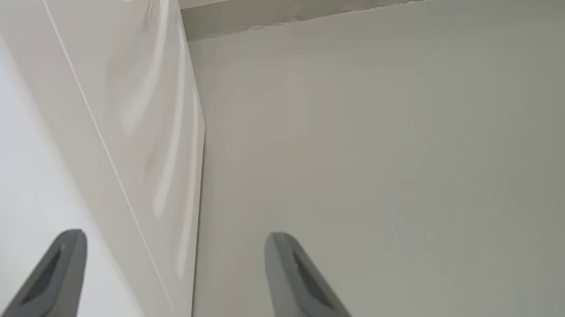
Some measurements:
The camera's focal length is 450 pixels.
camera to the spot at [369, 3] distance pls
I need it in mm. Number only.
904

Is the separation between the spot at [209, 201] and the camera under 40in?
yes

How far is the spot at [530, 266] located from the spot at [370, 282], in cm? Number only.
14.4

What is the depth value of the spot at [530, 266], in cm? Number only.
49.0

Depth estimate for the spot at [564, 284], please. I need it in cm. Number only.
47.4

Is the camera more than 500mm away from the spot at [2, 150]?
no

